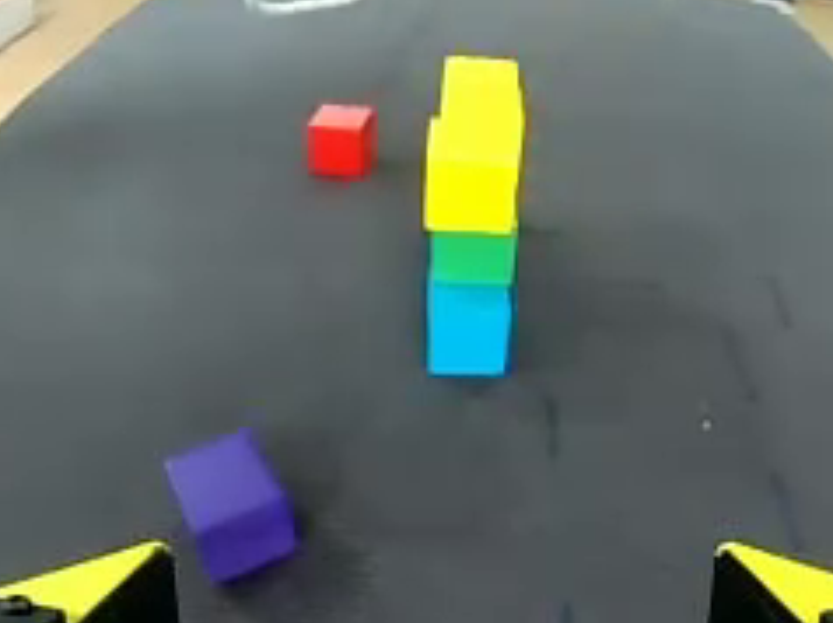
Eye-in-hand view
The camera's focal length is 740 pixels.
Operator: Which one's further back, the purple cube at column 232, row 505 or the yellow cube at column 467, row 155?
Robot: the yellow cube
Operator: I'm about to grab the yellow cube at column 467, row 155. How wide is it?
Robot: 0.029 m
